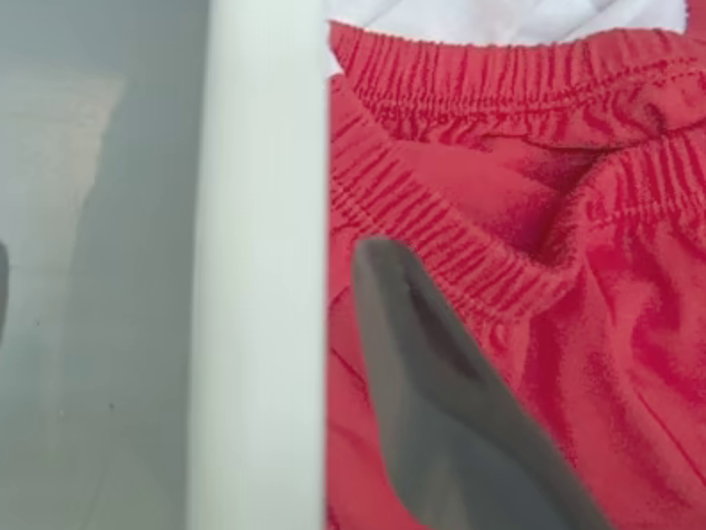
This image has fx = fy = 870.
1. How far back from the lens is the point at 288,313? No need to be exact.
roughly 8 centimetres
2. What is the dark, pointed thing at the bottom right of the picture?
A gripper finger
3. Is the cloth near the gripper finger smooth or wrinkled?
It is wrinkled, with loose folds and a gathered band.
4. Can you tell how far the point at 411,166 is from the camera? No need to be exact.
roughly 17 centimetres
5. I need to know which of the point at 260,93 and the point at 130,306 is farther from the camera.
the point at 130,306
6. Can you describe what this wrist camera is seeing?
A red garment with a gathered elastic waistband fills the right side, with some white material above it. A pale white vertical bar or edge runs down the picture, with a smooth grey surface to its left. A dark gripper finger reaches in from the bottom, in front of the red cloth.
